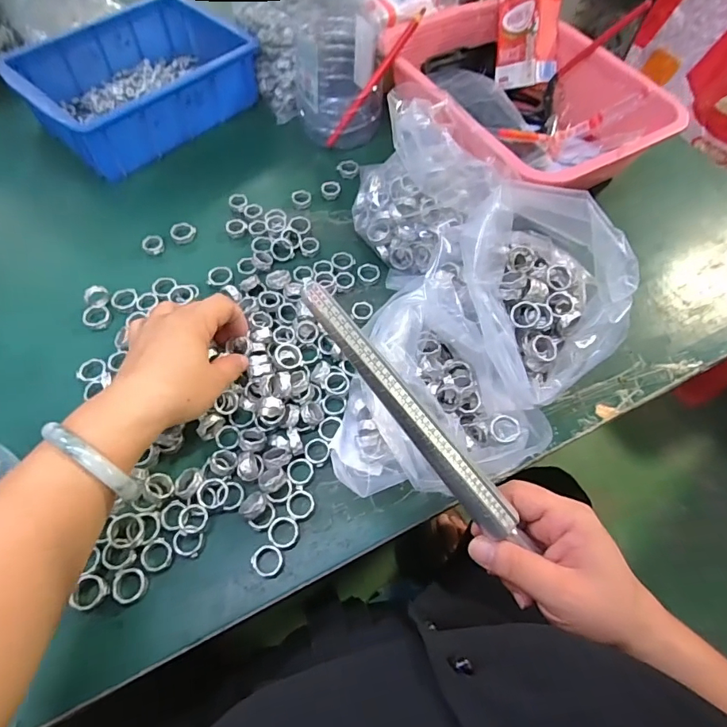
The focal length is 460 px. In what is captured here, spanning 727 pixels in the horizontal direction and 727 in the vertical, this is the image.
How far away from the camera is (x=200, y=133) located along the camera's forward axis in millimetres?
551

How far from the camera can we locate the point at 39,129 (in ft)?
1.799

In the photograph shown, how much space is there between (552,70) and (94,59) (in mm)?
554

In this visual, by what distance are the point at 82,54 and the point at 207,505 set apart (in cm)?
56.6

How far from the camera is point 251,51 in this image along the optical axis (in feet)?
1.722

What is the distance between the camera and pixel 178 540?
0.324 m

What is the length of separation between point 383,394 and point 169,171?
44.1 centimetres

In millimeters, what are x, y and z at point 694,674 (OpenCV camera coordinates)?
(177, 167, 245)

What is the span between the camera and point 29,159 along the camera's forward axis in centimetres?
52.7

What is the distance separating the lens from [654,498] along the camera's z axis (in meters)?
1.066

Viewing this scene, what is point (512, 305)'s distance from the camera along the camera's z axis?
365 millimetres

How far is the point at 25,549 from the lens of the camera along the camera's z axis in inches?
8.78

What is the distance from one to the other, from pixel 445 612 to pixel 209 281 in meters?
0.355

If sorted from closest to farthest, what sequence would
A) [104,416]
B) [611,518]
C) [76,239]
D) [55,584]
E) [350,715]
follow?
[350,715], [55,584], [104,416], [76,239], [611,518]

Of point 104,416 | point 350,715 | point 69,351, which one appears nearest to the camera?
point 350,715

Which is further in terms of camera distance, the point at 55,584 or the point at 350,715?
the point at 55,584

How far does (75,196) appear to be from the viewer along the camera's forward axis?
1.660ft

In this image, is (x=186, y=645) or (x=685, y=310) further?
(x=685, y=310)

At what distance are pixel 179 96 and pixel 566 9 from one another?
45.6 centimetres

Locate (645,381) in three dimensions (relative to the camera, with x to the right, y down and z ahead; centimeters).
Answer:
(24.8, 1.6, 40.5)

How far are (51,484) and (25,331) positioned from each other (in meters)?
0.245

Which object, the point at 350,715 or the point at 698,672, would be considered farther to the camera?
the point at 698,672

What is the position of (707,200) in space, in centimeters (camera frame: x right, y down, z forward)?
(38.1, -18.1, 51.2)
